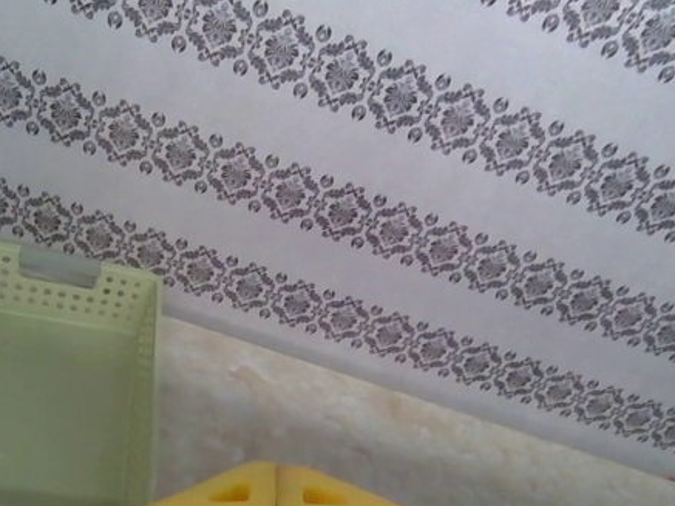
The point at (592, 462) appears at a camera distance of 827 mm.
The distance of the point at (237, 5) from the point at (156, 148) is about 163 mm.
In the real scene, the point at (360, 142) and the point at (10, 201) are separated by 384 mm, point to point.
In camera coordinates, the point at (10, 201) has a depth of 632 mm.
